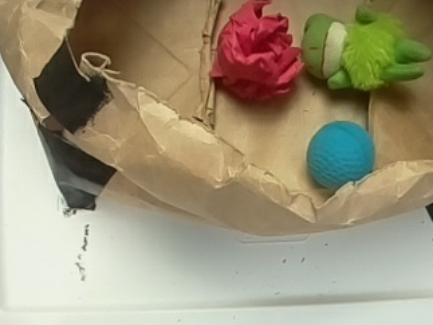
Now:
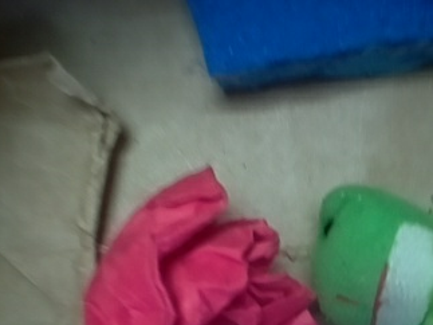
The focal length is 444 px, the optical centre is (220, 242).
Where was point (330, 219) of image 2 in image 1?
[307, 25]
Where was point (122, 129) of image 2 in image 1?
[221, 0]
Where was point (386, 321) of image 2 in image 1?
[328, 53]
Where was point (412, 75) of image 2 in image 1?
out of view
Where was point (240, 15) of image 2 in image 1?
out of view
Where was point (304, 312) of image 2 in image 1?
[298, 62]
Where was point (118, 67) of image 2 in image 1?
out of view
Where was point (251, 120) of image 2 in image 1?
out of view
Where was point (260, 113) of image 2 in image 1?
out of view
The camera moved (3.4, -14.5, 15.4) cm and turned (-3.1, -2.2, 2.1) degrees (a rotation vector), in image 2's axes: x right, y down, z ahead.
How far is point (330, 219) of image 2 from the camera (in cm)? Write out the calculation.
Same point in image 1: (307, 25)
Lens distortion: too large to triangulate
Depth ≈ 10.4 cm
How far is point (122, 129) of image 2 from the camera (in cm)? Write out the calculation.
Same point in image 1: (221, 0)
Lens distortion: too large to triangulate
Depth ≈ 12.6 cm
